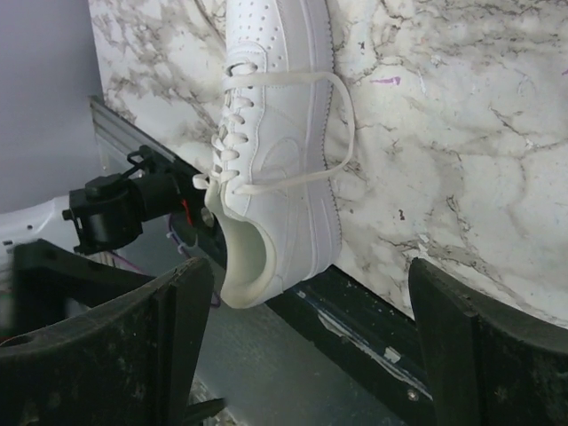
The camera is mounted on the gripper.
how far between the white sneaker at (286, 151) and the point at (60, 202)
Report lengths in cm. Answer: around 31.5 centimeters
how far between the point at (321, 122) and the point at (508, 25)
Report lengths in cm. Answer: around 15.6 centimeters
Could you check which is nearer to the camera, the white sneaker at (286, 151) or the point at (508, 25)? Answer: the point at (508, 25)
